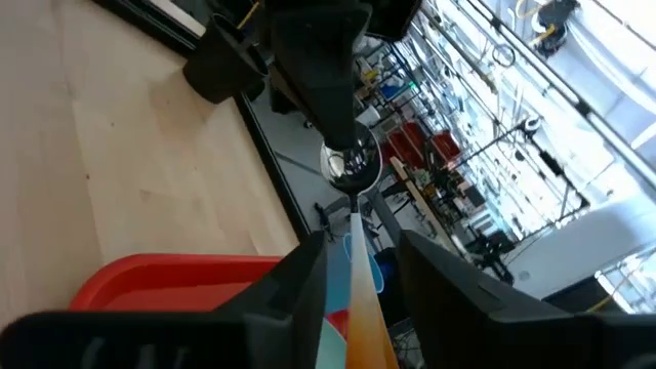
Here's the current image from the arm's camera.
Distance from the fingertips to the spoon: 6.9cm.
